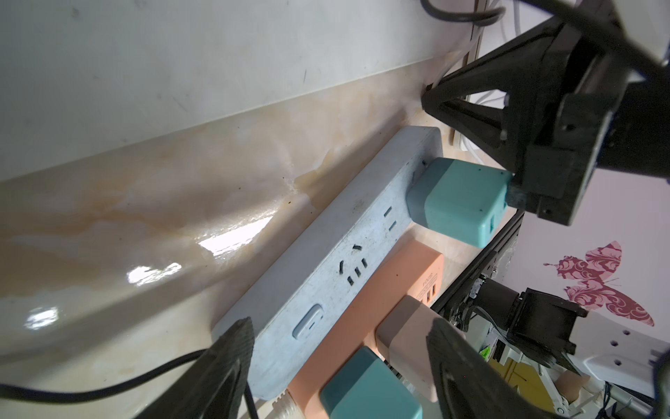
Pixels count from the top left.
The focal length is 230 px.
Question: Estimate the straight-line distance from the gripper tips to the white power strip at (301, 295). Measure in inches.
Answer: 1.0 inches

